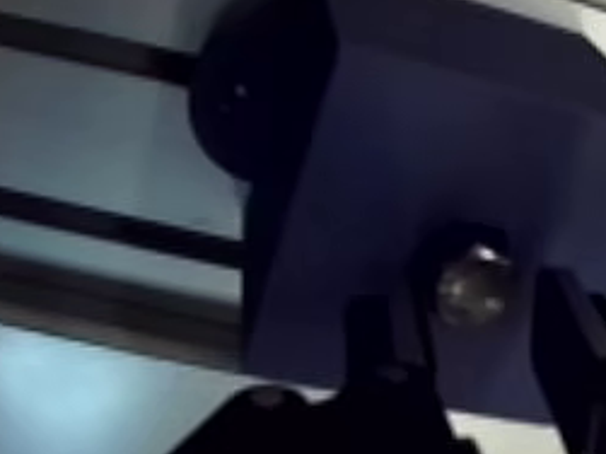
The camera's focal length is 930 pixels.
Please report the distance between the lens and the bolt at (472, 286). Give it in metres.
0.172 m
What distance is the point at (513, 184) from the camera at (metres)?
0.173 m
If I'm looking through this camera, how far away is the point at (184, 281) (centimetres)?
26.6 cm
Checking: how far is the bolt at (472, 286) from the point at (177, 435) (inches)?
5.4 in
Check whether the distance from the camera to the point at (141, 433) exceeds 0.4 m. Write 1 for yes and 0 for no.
0
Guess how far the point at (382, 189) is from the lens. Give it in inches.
6.8 in
